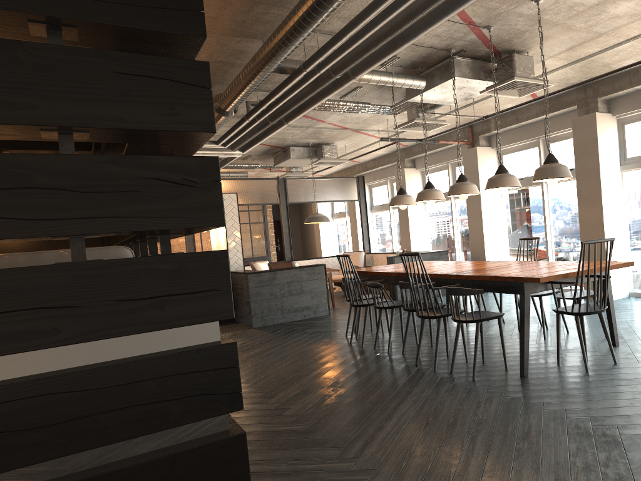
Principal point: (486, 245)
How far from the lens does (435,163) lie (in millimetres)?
11298

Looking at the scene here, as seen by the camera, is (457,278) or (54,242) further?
(54,242)

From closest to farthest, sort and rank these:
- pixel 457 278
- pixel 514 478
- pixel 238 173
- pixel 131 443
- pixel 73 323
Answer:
pixel 73 323 → pixel 131 443 → pixel 514 478 → pixel 457 278 → pixel 238 173

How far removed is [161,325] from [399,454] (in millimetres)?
1419

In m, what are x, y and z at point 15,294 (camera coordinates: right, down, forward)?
(-1.59, 0.16, 1.76)

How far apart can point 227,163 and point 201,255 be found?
26.3ft

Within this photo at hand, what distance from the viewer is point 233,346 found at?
2.17 meters

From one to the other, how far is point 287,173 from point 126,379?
10.4 meters

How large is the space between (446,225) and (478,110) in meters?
3.54

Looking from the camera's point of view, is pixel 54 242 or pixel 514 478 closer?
pixel 514 478

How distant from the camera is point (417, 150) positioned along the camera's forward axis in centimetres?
1132

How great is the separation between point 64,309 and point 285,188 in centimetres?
1084

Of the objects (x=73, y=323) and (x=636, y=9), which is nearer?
(x=73, y=323)

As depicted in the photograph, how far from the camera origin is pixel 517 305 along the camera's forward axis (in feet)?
19.1

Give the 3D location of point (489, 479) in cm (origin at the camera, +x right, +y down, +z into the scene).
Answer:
(2, 112, 249)

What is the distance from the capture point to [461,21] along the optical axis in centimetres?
479

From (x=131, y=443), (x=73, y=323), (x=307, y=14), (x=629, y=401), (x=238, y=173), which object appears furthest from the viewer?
(x=238, y=173)

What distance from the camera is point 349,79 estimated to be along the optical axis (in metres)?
4.98

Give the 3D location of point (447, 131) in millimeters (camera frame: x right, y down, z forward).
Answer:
(-616, -1820, 8280)

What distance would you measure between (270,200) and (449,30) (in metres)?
8.35

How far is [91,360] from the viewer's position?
1.92 m

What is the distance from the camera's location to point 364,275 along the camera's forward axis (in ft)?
21.1

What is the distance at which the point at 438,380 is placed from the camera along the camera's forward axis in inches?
165
